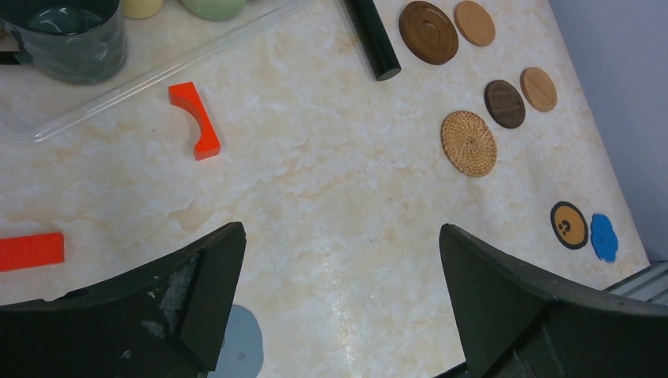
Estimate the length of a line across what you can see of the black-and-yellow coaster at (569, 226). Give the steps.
Physical span ~ 8.5 cm
Opposite edges: (558, 202), (580, 247)
Apparent span = sqrt((580 - 558)**2 + (247 - 202)**2) = 50 px
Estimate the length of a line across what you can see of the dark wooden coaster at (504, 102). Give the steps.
Physical span ~ 8.8 cm
Opposite edges: (493, 81), (516, 126)
Apparent span = sqrt((516 - 493)**2 + (126 - 81)**2) = 51 px
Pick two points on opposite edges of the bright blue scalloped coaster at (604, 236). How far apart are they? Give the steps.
Physical span ~ 8.5 cm
Opposite edges: (604, 215), (604, 261)
Apparent span = 261 - 215 = 46 px
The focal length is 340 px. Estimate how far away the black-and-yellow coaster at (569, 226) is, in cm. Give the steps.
Depth = focal length * physical span / apparent span = 340 * 8.5 / 50 = 57.8 cm
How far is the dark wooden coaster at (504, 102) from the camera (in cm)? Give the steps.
Depth = focal length * physical span / apparent span = 340 * 8.8 / 51 = 58.7 cm
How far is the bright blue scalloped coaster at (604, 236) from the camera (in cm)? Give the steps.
Depth = focal length * physical span / apparent span = 340 * 8.5 / 46 = 62.8 cm
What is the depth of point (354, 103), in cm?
45.6
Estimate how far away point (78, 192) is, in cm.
30.7
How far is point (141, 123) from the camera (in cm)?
34.3
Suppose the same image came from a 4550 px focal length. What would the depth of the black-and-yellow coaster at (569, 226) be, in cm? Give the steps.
Depth = focal length * physical span / apparent span = 4550 * 8.5 / 50 = 773.5 cm
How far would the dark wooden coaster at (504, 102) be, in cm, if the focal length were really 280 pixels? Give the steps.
Depth = focal length * physical span / apparent span = 280 * 8.8 / 51 = 48.3 cm
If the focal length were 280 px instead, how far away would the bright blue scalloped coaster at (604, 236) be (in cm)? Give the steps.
Depth = focal length * physical span / apparent span = 280 * 8.5 / 46 = 51.7 cm
